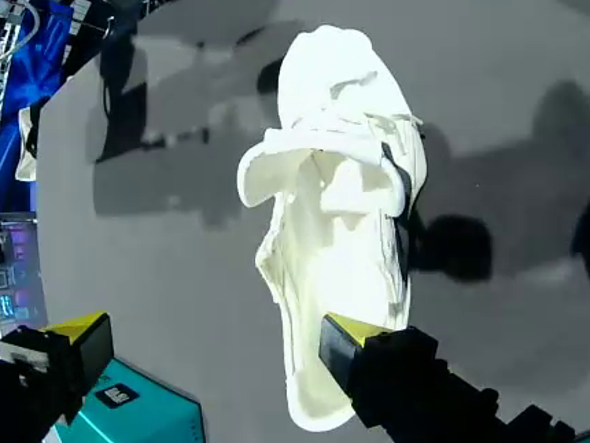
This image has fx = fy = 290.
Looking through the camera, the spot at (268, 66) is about 26.9cm away.
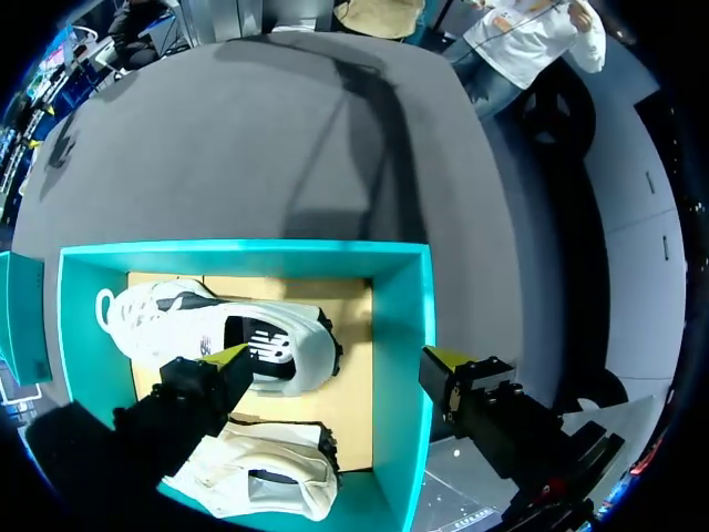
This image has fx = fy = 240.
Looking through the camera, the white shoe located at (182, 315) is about 16.3cm away.
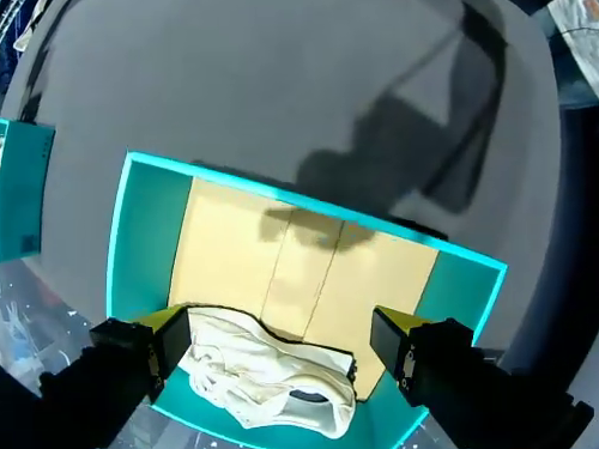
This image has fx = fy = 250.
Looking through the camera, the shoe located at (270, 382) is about 24.2cm away.
